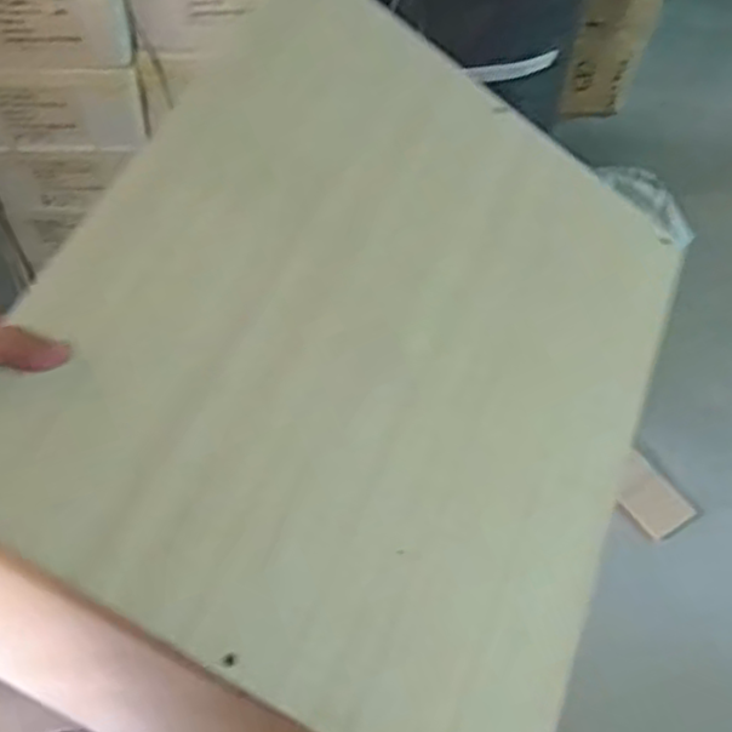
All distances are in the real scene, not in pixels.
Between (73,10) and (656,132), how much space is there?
132.1cm

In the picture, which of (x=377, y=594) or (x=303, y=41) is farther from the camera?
(x=303, y=41)

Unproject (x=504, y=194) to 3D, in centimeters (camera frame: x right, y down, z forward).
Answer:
(11.9, -15.1, 75.2)

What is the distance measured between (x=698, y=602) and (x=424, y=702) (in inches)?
47.02

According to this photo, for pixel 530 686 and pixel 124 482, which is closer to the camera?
pixel 124 482

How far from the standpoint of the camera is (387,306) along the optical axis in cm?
62.7

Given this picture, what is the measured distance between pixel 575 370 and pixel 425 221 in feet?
0.61

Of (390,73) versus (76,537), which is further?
(390,73)

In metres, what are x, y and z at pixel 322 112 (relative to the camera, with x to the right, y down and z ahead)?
(-0.037, -0.202, 0.660)

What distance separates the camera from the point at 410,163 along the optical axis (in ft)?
2.33

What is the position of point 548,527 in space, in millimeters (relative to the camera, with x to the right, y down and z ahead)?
(138, 126, 652)

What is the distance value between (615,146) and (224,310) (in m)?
1.60

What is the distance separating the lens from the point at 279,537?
524 mm

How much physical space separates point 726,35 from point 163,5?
1.44 m

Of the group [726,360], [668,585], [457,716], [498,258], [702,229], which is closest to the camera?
[457,716]

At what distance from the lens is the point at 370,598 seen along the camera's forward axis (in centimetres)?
54.4

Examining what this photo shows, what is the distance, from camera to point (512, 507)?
0.64 metres

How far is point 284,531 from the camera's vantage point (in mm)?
527

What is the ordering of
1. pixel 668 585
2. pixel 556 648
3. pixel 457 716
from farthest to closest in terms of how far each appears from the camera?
pixel 668 585
pixel 556 648
pixel 457 716

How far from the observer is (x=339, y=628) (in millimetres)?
523

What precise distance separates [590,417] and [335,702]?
347 mm

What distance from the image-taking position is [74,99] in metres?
1.31

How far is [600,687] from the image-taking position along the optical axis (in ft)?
5.03
